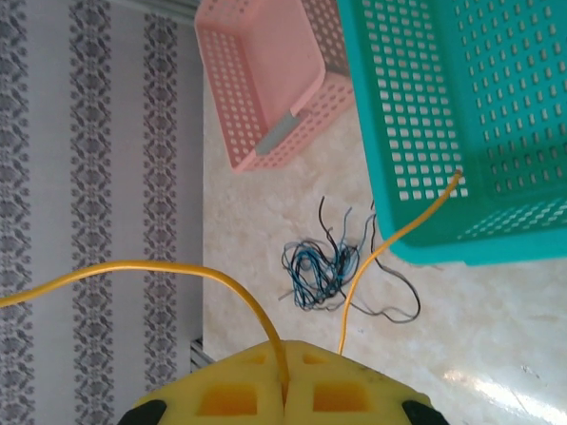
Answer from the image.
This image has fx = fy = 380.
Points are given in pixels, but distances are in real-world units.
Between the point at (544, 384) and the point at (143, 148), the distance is seventy-four centimetres.
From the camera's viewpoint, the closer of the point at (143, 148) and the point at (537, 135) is the point at (537, 135).
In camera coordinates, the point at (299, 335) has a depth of fifty-three centimetres.
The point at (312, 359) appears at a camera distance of eight centimetres.
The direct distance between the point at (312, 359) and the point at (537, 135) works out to thirty centimetres.
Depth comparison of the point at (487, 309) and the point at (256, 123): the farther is the point at (256, 123).
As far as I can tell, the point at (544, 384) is twenty-nine centimetres from the camera.
